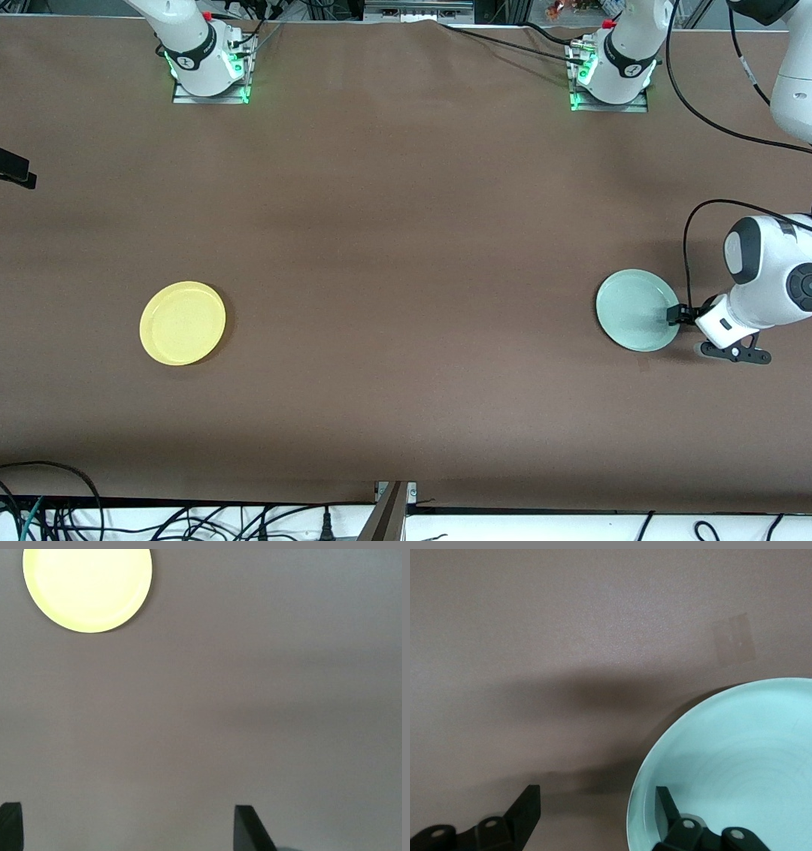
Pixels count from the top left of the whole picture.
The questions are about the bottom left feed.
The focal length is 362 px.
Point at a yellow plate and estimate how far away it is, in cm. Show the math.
Position in the image: (86, 564)
Endpoints: (22, 565), (151, 565)
Size in pixels = 151 - 22 = 129 px
Physical size ≈ 18.5 cm
Depth = focal length · physical size / size in pixels = 362 · 18.5 / 129 = 51.9 cm
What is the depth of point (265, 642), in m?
0.567
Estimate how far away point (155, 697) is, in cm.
59.0
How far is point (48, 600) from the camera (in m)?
0.540
